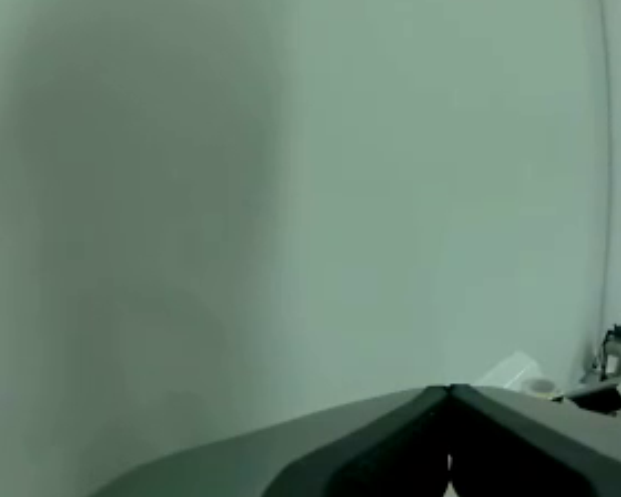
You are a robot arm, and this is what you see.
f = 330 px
1. Between pixel (611, 158) and pixel (455, 258), how far is it? I need it in inches. Format: JSON
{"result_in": 29.3}
2. which is deeper pixel (163, 211) or pixel (537, 280)
Format: JSON
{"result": "pixel (537, 280)"}
3. distance from pixel (163, 211) to pixel (537, 280)? I need it in inches. Format: JSON
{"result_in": 24.2}
